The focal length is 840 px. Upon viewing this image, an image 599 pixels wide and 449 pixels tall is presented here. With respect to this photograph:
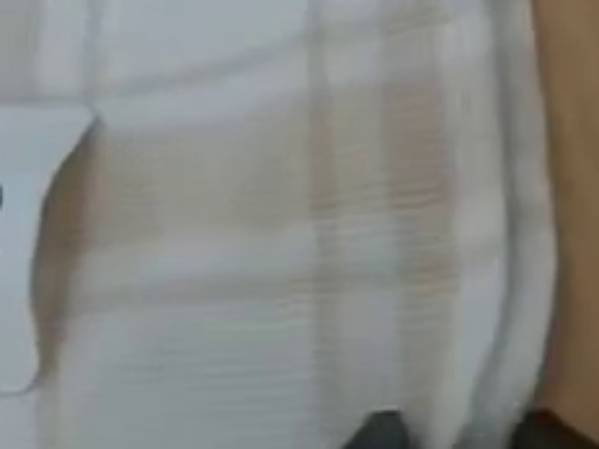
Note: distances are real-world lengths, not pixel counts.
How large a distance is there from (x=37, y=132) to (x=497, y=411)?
8.1cm

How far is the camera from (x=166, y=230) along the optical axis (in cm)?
12.5

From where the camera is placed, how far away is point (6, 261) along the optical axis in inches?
4.90

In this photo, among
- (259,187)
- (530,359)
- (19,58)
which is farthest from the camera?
(19,58)

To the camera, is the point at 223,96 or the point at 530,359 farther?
the point at 223,96

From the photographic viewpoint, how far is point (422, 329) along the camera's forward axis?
0.350ft

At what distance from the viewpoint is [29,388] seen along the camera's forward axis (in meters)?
0.122

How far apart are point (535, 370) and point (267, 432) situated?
3.6 cm

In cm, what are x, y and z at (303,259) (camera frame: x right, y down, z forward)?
(0.1, 0.5, 11.5)

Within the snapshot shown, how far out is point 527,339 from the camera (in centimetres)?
10.2

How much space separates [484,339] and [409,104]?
0.115ft

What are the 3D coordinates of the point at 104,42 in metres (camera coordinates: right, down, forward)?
(-0.031, -0.028, 0.140)

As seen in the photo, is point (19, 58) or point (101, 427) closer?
point (101, 427)

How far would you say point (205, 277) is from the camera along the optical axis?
120 millimetres

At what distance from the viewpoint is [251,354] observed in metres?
0.113

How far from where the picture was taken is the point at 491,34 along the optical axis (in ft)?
0.386

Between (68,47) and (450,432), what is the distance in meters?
0.088

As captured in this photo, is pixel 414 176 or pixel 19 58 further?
pixel 19 58

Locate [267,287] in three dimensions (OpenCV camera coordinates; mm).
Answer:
(-4, 9, 116)

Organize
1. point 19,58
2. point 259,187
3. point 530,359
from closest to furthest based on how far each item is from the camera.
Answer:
1. point 530,359
2. point 259,187
3. point 19,58

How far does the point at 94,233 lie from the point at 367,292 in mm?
44

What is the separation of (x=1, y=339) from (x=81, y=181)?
26 millimetres

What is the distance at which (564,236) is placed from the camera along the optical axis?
0.108 m
